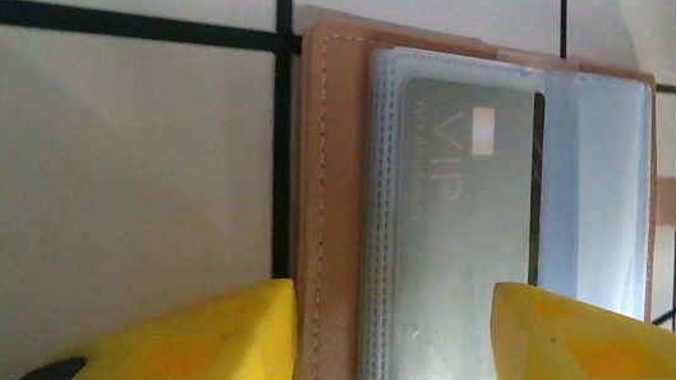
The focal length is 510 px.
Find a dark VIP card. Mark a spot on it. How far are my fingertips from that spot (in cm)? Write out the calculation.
Where the fingertips would meet: pixel (392, 306), depth ≈ 9.4 cm
Dark VIP card: pixel (470, 137), depth ≈ 11.3 cm
Forward = object depth - fingertip depth = 11.3 - 9.4 = 1.9 cm
Right of the fingertips ≈ 1.8 cm
Down from the fingertips ≈ -3.1 cm
Distance = √(forward² + right² + down²) = √(1.9² + 1.8² + (-3.1)²) = 4.1 cm
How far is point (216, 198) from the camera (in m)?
0.09
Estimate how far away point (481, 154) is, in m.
0.12
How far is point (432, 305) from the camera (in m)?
0.11
